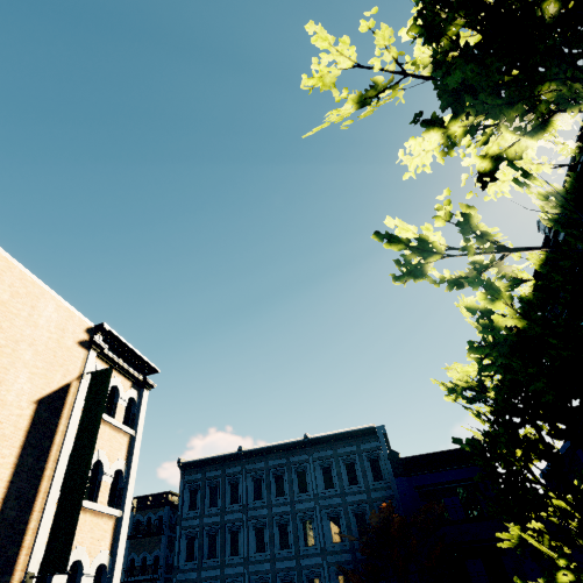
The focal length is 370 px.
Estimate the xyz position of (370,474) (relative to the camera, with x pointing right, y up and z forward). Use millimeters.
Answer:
(5060, -11932, 24210)

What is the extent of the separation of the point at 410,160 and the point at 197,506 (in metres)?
28.2

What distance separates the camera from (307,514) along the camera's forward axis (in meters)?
23.6

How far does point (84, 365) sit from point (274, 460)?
18777 mm

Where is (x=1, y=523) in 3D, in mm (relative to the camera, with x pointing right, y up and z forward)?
(-6263, -5012, 7477)

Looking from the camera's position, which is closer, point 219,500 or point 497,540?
point 497,540

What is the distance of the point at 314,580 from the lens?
21.4 metres

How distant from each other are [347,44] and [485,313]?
3.50 metres

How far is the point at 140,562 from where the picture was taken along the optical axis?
2525 centimetres

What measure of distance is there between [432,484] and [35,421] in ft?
71.1

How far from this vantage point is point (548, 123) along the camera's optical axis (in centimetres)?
398

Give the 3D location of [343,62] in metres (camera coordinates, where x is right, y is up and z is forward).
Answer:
(0.61, 2.73, 4.60)

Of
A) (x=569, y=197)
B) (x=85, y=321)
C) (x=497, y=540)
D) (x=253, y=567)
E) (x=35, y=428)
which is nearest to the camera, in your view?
(x=569, y=197)

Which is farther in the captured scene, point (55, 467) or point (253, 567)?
point (253, 567)

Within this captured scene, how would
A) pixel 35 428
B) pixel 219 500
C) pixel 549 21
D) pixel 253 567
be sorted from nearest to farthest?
1. pixel 549 21
2. pixel 35 428
3. pixel 253 567
4. pixel 219 500

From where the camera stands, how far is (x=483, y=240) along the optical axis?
12.9ft

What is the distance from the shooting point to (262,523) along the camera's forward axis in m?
23.9

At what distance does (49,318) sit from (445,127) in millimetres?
10854

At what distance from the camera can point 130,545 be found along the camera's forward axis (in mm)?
26165

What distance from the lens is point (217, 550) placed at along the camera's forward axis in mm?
23664

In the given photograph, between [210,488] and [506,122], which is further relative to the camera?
[210,488]

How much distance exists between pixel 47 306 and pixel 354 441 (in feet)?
70.3

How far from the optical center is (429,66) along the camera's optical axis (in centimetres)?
461
